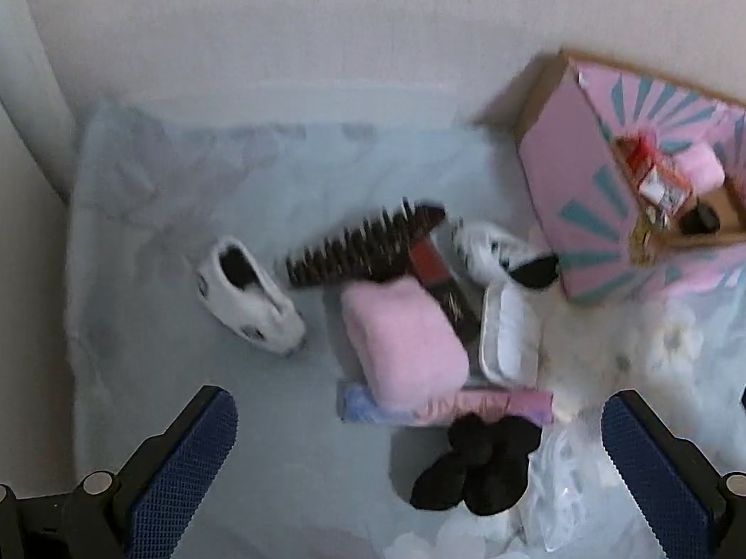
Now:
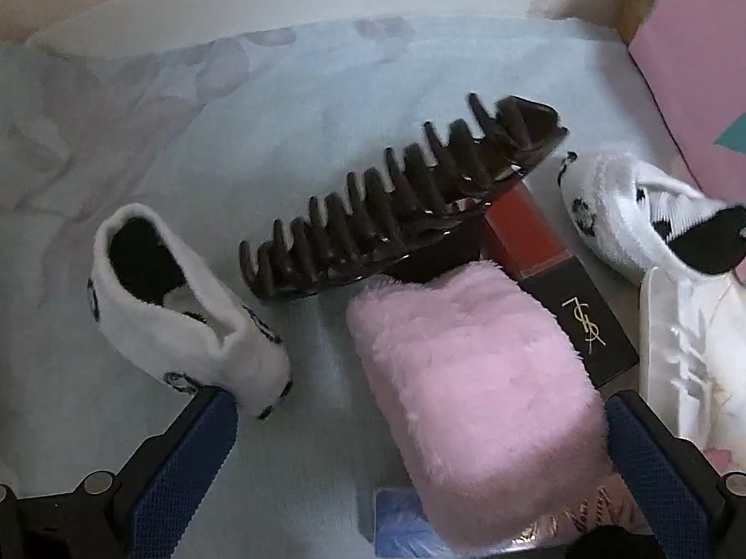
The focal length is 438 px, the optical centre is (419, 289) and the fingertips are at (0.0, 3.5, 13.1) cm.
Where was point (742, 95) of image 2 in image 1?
[572, 187]
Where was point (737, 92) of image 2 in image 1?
[569, 185]
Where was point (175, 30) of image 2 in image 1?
[225, 115]
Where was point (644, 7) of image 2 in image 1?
[530, 122]
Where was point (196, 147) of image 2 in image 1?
[246, 199]
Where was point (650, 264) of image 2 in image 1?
[493, 281]
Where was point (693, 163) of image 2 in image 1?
[545, 224]
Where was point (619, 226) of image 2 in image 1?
[479, 262]
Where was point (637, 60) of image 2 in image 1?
[520, 157]
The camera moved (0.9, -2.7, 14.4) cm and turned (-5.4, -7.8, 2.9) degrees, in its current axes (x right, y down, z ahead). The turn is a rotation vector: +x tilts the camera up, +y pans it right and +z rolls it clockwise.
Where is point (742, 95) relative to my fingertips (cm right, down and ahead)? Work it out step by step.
In image 1: (572, 187)
Lens distortion: too large to triangulate
Estimated depth ≈ 13.6 cm
Right of the camera ≈ 13.9 cm
Down from the camera ≈ -8.4 cm
Offset = (right, down, depth) - fingertips = (13.9, -8.4, 13.6) - (0.0, 3.5, 13.1) = (13.9, -11.9, 0.5) cm
Is that point where the fingertips would close? no
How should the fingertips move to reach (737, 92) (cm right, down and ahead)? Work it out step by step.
In image 1: (569, 185)
Lens distortion: too large to triangulate
Estimated depth ≈ 13.8 cm
Right of the camera ≈ 13.8 cm
Down from the camera ≈ -8.6 cm
Offset = (right, down, depth) - fingertips = (13.8, -8.6, 13.8) - (0.0, 3.5, 13.1) = (13.8, -12.1, 0.7) cm
Is that point where the fingertips would close? no
